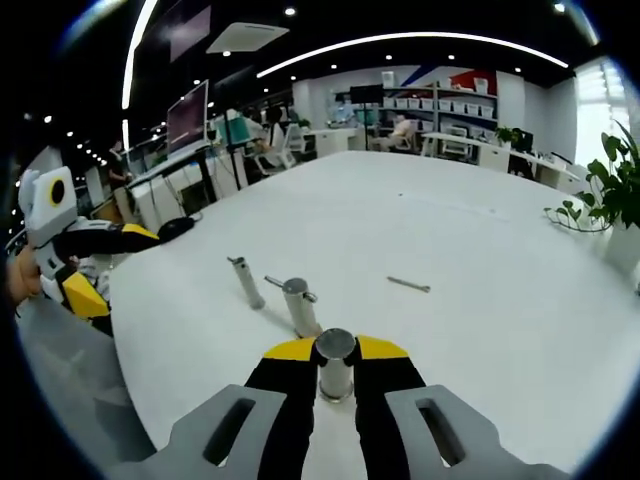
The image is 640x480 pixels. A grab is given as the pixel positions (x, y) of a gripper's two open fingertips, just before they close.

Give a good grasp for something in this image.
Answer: [[231, 291], [260, 273]]

